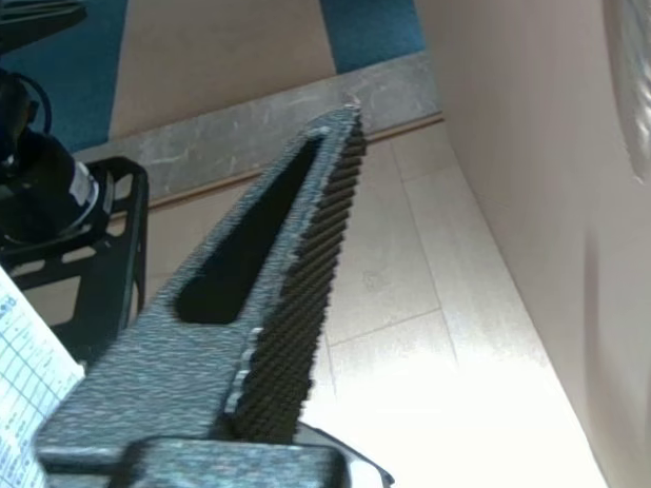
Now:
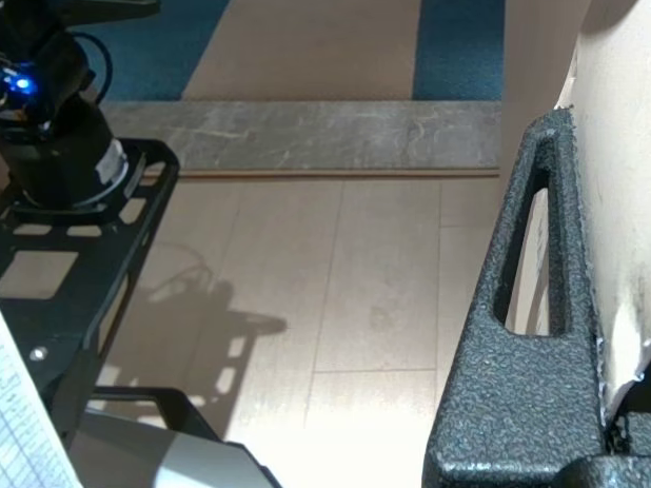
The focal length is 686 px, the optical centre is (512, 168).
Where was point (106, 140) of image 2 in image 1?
[71, 163]
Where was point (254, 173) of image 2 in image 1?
[207, 187]
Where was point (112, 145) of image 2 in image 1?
[77, 168]
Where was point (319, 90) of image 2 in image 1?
[244, 91]
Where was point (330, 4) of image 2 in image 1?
[226, 8]
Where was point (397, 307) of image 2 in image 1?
[387, 264]
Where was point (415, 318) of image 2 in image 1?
[407, 269]
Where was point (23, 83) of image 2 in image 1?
out of view
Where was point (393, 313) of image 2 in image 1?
[385, 271]
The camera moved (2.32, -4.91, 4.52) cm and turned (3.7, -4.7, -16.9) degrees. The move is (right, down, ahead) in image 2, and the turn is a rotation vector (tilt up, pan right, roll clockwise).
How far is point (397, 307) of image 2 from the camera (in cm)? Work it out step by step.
Match in image 1: (387, 264)
Lens distortion: small
Without the rotation = (387, 264) rotated by (-3.7, 4.7, 16.9) degrees = (414, 275)
Shift in y = 275 - 307 = -32 px
Pixels from centre = 275 - 168 = 107 px
Depth = (focal length * move down - pixels from centre * move ahead) / shift = (686 * (-4.91) - 107 * 4.52) / (-32) = (-3368.26 - 483.64) / (-32) = -3851.9 / (-32) = 120.4 cm
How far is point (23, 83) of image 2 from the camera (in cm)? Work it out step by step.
Match in image 1: out of view, so can't triangulate
Depth by eye ≈ 52.4 cm
